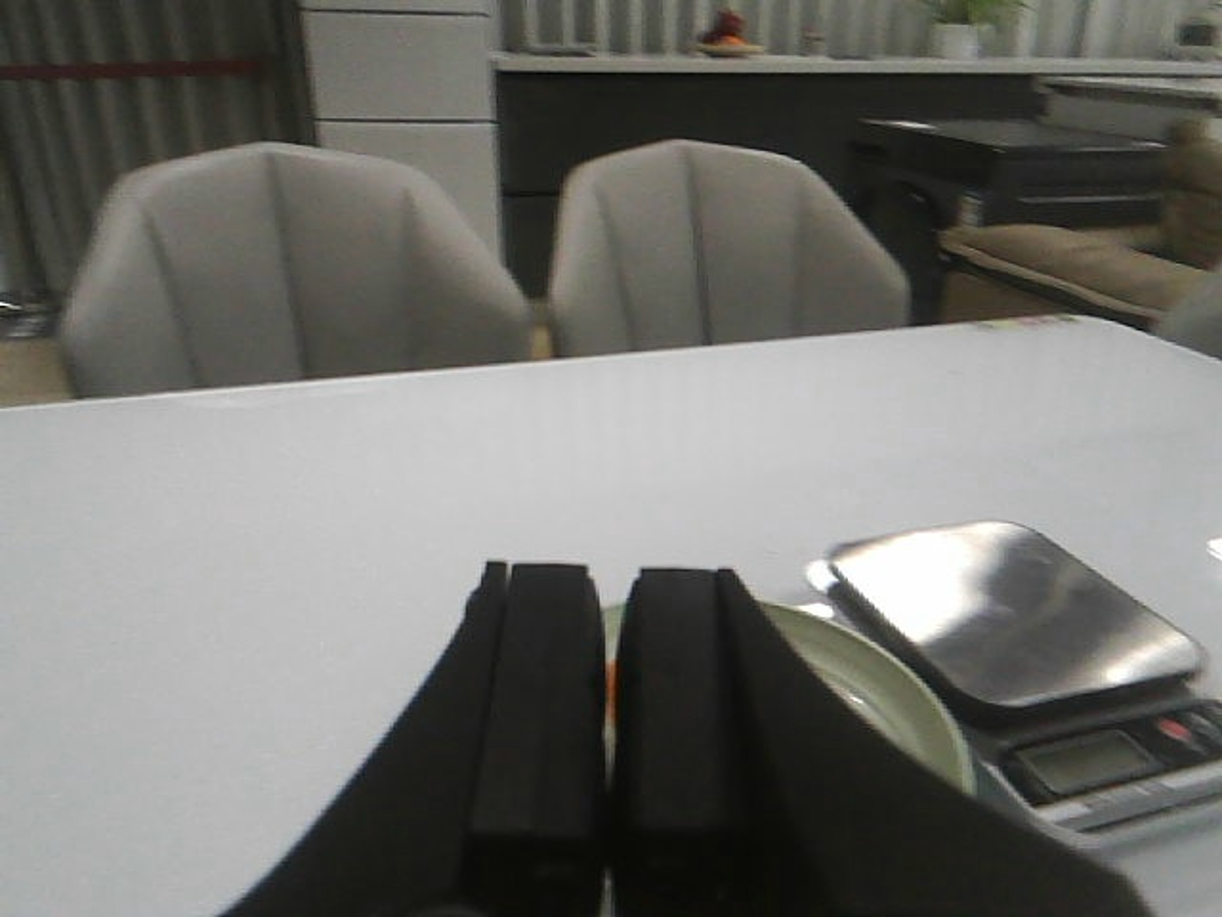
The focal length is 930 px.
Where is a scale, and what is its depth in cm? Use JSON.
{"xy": [1062, 679], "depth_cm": 42.1}
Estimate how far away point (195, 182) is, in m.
1.038
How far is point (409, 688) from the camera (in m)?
0.460
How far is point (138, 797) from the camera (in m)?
0.395
